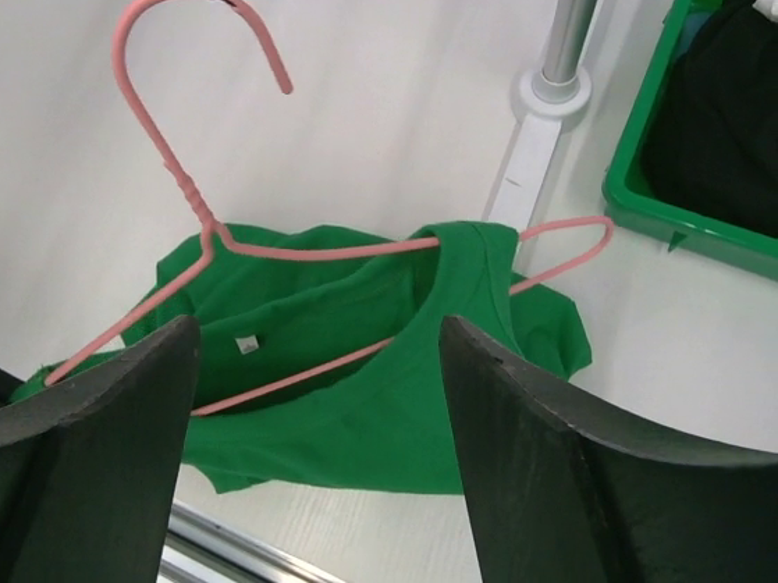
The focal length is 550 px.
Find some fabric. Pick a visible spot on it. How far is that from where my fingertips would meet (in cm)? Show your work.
Where the fingertips would meet: pixel (319, 327), depth ≈ 14.9 cm
Fabric: pixel (287, 429), depth ≈ 31.4 cm
Forward = object depth - fingertip depth = 31.4 - 14.9 = 16.5 cm
Right of the fingertips ≈ -2.2 cm
Down from the fingertips ≈ 8.1 cm
Distance = √(forward² + right² + down²) = √(16.5² + (-2.2)² + 8.1²) = 18.5 cm
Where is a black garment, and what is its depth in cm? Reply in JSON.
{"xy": [711, 145], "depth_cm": 34.8}
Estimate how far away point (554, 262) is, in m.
0.412
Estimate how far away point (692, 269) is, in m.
0.393
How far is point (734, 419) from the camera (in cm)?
35.8
